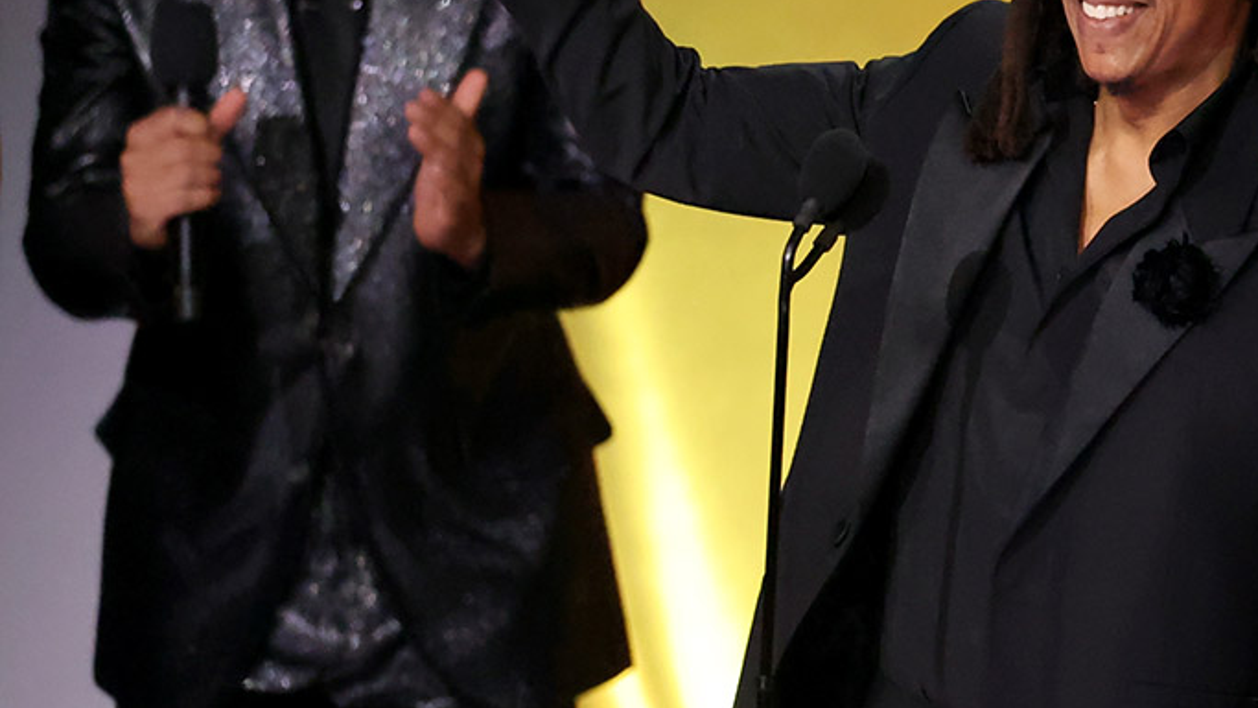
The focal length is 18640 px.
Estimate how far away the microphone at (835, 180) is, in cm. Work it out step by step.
Edge pixels: (843, 129), (843, 232)
Physical size parallel to the image plane ≈ 7.3 cm
Size in pixels = 232 - 129 = 103 px
Depth = focal length × physical size / size in pixels = 18640 × 7.3 / 103 = 1321.1 cm
